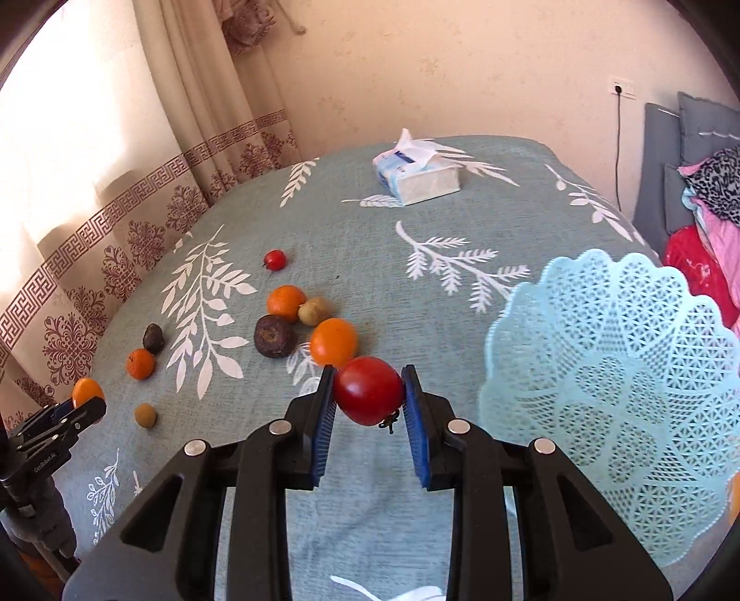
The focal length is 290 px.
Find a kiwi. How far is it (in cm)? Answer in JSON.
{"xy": [276, 339], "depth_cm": 23.6}
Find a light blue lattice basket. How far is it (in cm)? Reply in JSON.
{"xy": [605, 359], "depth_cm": 15.5}
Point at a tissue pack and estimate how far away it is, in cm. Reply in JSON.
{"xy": [415, 174], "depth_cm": 34.4}
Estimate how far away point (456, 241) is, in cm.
29.7
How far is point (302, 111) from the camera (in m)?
0.979
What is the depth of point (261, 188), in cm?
56.4
